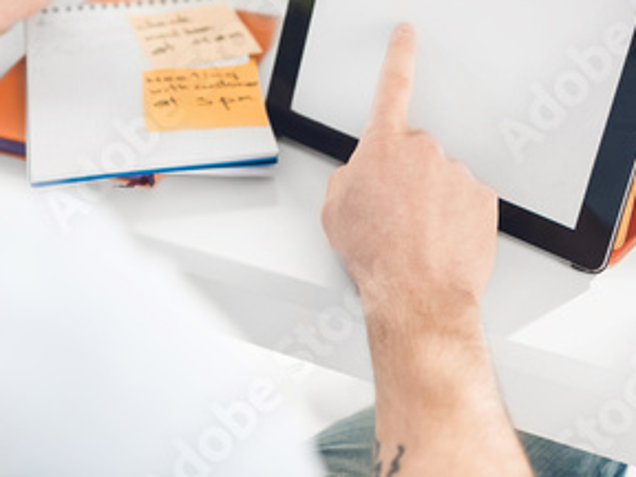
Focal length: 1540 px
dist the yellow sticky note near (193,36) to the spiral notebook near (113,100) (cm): 8.6
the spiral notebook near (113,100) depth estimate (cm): 99.5
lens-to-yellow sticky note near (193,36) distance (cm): 104.9
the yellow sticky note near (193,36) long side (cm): 7.8
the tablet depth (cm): 90.7
